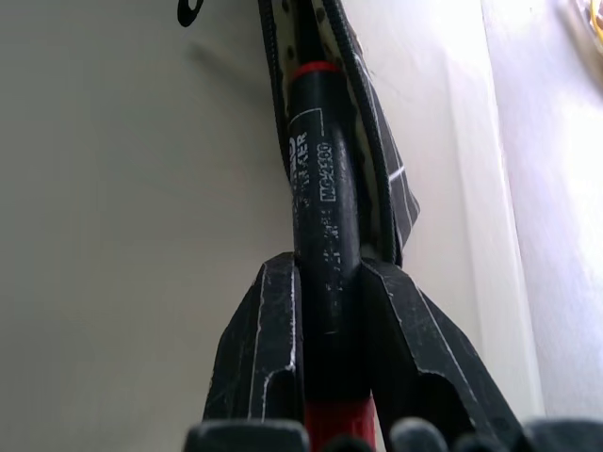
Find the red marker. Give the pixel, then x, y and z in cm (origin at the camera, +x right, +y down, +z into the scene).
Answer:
[325, 216], at (0.7, -0.2, 9.4)

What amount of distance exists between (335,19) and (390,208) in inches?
2.29

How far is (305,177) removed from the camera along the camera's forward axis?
3.93 inches

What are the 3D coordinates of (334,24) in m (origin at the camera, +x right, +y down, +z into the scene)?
(0.011, -0.059, 0.109)

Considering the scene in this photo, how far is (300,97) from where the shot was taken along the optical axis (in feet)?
0.358

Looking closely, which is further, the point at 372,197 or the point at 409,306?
the point at 372,197

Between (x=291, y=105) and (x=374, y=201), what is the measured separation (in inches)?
1.50

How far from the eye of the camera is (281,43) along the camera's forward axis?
0.120 metres

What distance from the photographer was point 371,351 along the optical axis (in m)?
0.077

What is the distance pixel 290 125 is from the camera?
0.111 m

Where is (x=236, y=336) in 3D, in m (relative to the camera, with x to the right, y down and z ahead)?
(-0.010, 0.019, 0.064)

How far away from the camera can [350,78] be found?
10.8 cm

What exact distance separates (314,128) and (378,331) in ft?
0.191

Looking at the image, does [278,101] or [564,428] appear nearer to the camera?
[564,428]

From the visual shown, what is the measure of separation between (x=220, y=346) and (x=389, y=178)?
0.227 ft

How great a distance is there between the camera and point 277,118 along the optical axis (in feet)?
0.406

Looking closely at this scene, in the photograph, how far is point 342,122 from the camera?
10.6 centimetres
